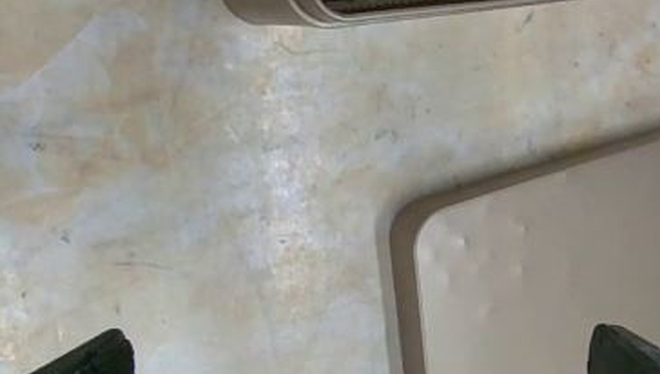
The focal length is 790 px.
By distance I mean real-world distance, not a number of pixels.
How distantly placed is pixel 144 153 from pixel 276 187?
4.9 cm

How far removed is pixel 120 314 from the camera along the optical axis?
10.34 inches

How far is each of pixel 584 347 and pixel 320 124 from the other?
0.18m

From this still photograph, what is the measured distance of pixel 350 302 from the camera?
305 mm

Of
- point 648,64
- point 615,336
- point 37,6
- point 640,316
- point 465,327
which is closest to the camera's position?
point 615,336

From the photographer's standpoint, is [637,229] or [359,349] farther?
[637,229]

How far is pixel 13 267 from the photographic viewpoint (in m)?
0.24

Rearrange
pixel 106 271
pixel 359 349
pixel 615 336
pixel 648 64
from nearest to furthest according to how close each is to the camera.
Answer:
pixel 615 336 → pixel 106 271 → pixel 359 349 → pixel 648 64

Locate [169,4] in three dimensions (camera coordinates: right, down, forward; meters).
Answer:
(-0.050, -0.056, 0.251)

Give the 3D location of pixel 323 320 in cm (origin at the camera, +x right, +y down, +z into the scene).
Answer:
(-0.2, 5.2, 30.0)

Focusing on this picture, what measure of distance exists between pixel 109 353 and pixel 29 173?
12.4 centimetres

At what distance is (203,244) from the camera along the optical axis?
0.27m

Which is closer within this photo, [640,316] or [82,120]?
[82,120]

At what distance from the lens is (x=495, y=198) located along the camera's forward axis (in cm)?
32.6

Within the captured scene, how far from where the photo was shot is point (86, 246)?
9.98 inches

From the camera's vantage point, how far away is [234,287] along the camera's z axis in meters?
0.28

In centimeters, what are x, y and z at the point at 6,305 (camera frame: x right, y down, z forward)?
(-10.1, 3.7, 24.5)

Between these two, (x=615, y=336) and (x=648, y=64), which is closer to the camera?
(x=615, y=336)

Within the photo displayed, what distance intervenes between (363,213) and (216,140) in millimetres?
65

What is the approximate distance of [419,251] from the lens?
31.3 centimetres

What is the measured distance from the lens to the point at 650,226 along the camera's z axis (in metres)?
0.37

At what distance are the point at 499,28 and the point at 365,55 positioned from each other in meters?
0.06

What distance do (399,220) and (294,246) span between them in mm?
45
